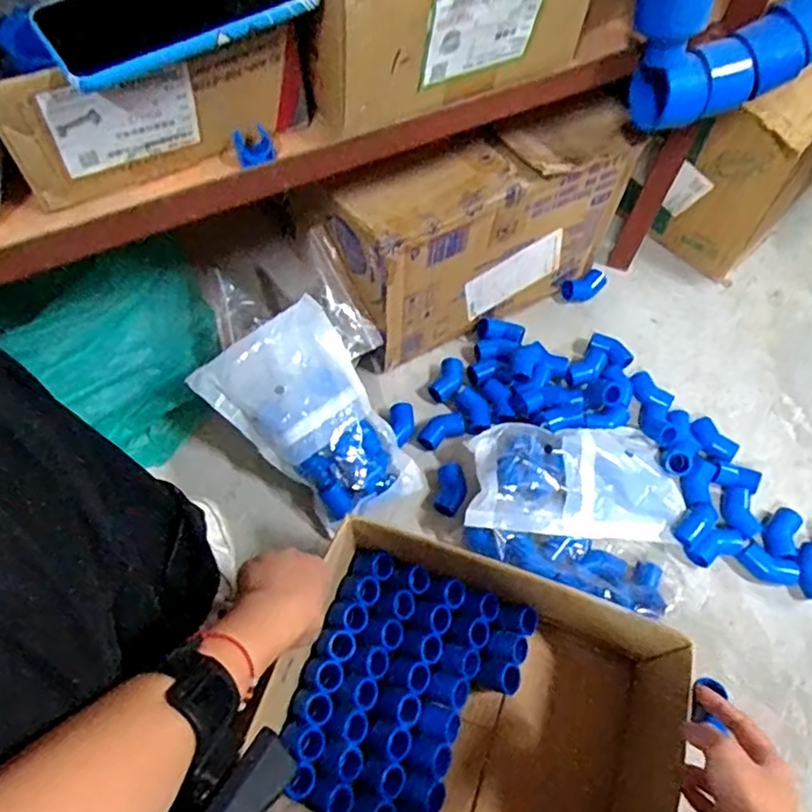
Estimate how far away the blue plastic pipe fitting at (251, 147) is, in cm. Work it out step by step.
Endpoints: (236, 129), (248, 169)
Real size ≈ 3.0 cm
Size in the image = √((248 − 236)² + (169 − 129)²) = 42 px
Focal length ≈ 650 px
Depth = focal length × real size / size in the image = 650 × 3.0 / 42 = 46.4 cm
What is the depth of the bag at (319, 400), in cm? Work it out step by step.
Endpoints: (263, 323), (400, 525)
Real size ≈ 25.1 cm
Size in the image = √((400 − 263)² + (525 − 323)²) = 244 px
Depth = focal length × real size / size in the image = 650 × 25.1 / 244 = 66.9 cm
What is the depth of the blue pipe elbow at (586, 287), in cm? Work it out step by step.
Endpoints: (561, 297), (606, 276)
Real size ≈ 6.3 cm
Size in the image = √((606 − 561)² + (297 − 276)²) = 50 px
Depth = focal length × real size / size in the image = 650 × 6.3 / 50 = 81.9 cm
